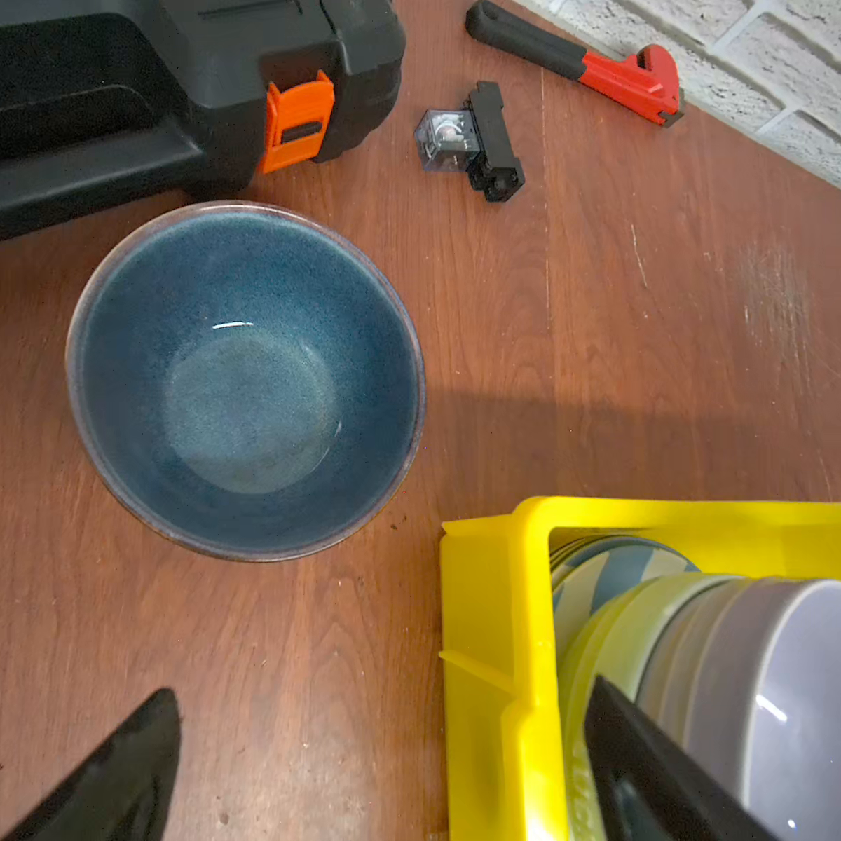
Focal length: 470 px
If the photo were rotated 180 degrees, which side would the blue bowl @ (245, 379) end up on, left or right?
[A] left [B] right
[B] right

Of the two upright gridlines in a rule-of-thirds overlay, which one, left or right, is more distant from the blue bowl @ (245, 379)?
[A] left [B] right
[B] right

